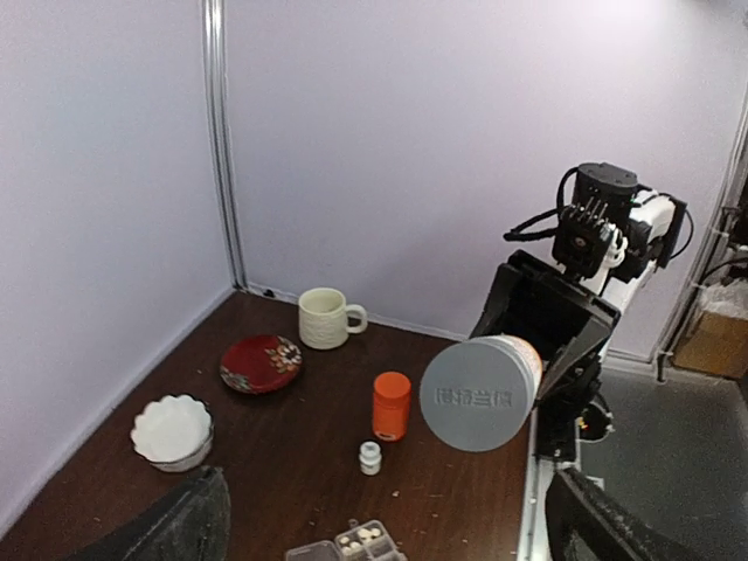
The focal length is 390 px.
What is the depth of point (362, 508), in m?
0.483
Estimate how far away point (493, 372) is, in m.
0.165
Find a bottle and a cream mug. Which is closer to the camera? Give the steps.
Bottle: at (390, 414), depth ≈ 54.6 cm
Cream mug: at (325, 330), depth ≈ 73.1 cm
Compare the depths: 54.6 < 73.1
Closer to the camera: bottle
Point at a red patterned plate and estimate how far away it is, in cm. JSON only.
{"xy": [261, 362], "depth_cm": 71.0}
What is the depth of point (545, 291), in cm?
27.7
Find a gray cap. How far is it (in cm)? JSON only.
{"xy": [476, 385], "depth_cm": 16.8}
